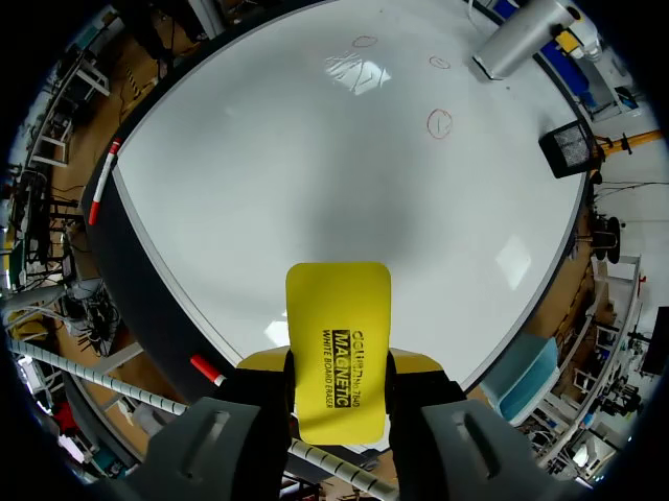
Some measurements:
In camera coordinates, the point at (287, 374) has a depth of 83 mm.
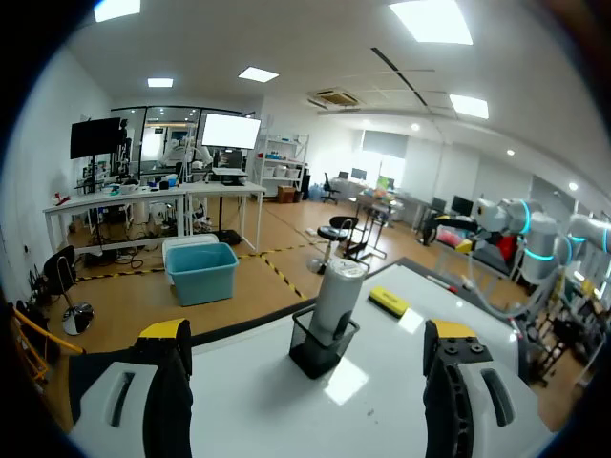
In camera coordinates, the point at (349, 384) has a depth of 267 mm.
